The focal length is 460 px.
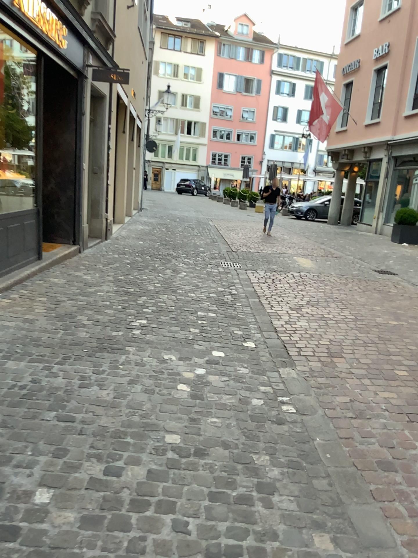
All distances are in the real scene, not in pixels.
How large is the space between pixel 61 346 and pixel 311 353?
79.2 inches

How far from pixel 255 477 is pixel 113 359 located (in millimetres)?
1524

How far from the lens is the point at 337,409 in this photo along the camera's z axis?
9.55ft

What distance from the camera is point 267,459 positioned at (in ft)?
7.58

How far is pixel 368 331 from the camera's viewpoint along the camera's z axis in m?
4.46

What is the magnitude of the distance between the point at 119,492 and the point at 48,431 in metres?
0.59

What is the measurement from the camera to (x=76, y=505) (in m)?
1.83

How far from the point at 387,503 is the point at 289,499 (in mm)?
442

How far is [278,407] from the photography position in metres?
2.88

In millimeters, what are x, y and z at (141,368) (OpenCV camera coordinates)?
(-469, 671, 3244)

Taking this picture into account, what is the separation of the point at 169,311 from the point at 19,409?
230 centimetres

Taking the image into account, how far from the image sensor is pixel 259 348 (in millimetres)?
3895

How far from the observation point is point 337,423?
275cm

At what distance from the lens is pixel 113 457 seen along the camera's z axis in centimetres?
217

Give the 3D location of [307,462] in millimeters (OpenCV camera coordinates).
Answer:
(497, 952, 2324)

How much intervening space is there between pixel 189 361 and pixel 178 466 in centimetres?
131

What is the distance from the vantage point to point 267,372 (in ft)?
11.2

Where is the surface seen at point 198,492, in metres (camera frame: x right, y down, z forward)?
(-0.04, 0.95, 2.00)
